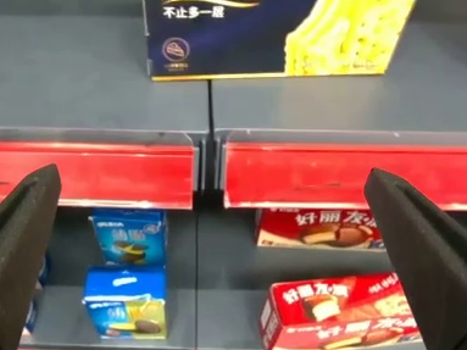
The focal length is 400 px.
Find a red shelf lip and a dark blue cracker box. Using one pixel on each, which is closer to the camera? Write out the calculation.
Red shelf lip: at (282, 173), depth: about 25.2 cm
Dark blue cracker box: at (124, 293), depth: about 47.9 cm
Comparison: 25.2 < 47.9
Closer to the camera: red shelf lip
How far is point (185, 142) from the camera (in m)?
0.247
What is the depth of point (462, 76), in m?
0.279
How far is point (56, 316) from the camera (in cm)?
57.4
